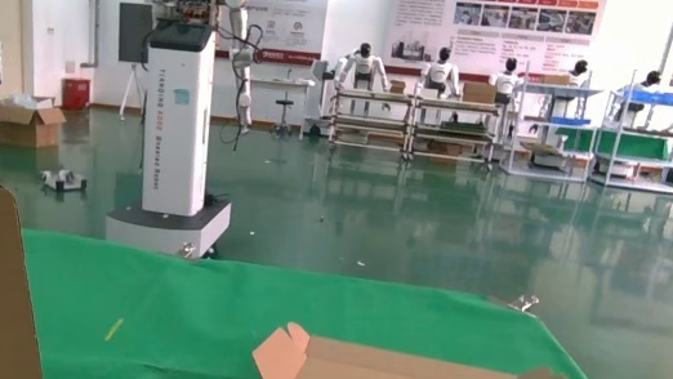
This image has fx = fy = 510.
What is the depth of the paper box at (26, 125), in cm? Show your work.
Actual size ≈ 35.5 cm
Edges: (24, 146), (29, 109)
Size in the image = √((29 - 24)² + (146 - 109)²) = 37 px
Distance = focal length × actual size / size in the image = 510 × 35.5 / 37 = 489.3 cm
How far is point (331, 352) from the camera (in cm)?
58.9
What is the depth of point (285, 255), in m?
3.032
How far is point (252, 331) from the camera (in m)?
0.636
